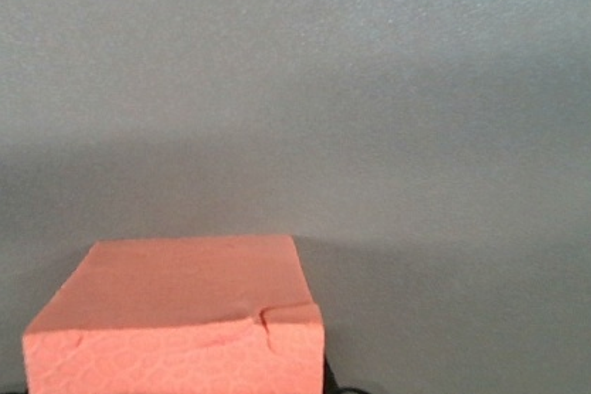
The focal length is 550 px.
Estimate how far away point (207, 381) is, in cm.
10.4
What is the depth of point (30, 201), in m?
0.164
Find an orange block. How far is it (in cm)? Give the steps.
Position in the image: (173, 359)
Edge pixels: (24, 359), (322, 359)
Size in pixels = 322 − 24 = 298 px
Real size ≈ 5.7 cm
Depth = focal length × real size / size in pixels = 550 × 5.7 / 298 = 10.5 cm
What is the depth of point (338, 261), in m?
0.166
